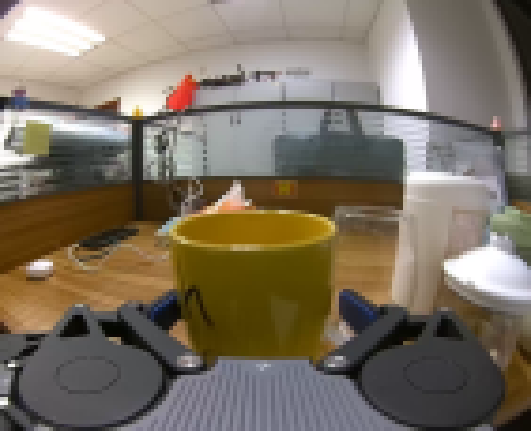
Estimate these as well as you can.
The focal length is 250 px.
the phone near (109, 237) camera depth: 0.49 meters
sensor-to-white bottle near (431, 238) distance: 0.19 meters
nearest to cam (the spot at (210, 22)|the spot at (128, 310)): the spot at (128, 310)
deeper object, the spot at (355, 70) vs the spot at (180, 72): the spot at (180, 72)
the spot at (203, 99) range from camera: 2.27 meters
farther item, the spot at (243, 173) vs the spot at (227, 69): the spot at (227, 69)
